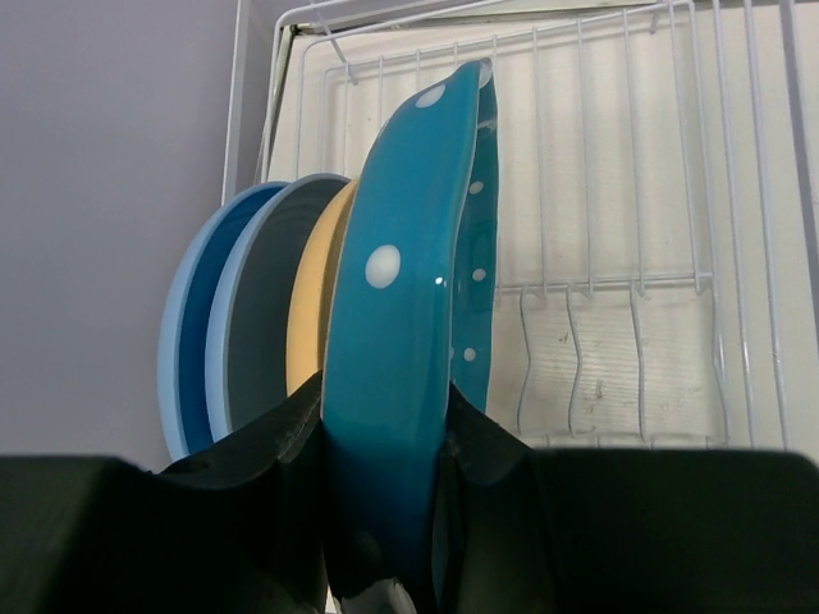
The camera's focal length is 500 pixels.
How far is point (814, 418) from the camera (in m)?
0.294
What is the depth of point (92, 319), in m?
0.339
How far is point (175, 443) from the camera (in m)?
0.198
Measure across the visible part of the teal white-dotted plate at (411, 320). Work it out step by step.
True span ≈ 9.6 cm
Opposite edges: (388, 572), (432, 86)
Span in pixels = √((432 − 388)² + (572 − 86)²) = 488 px
